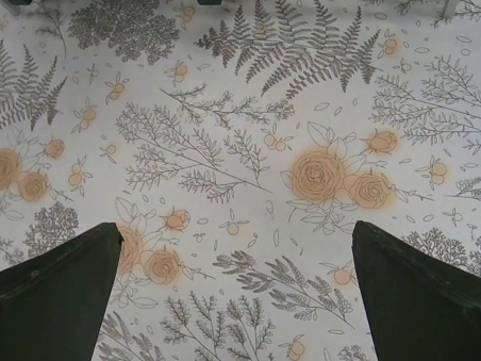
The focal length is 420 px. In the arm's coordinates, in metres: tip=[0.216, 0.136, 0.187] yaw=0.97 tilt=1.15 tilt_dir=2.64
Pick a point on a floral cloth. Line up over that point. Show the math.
Floral cloth: at (234, 131)
Going straight down, the gripper lands at: (287, 265)
Offset right in the image ≈ -0.041 m
Offset up in the image ≈ 0.109 m
Image right, in the arm's axes = (cos(yaw), sin(yaw)) = (cos(0.97), sin(0.97)) = (0.565, 0.825)
Image up, in the arm's axes = (-sin(yaw), cos(yaw)) = (-0.825, 0.565)
Move = offset right × image right + offset up × image up = -0.041 × (0.565, 0.825) + 0.109 × (-0.825, 0.565) = (-0.113, 0.028) m
Target = tip + move = (0.216, 0.136) + (-0.113, 0.028) = (0.103, 0.164) m
Distance to move = √((-0.113)² + 0.028²) = 0.116 m
Lined up before the move (within 0.02 m)? 0.116 ≥ 0.02, so no
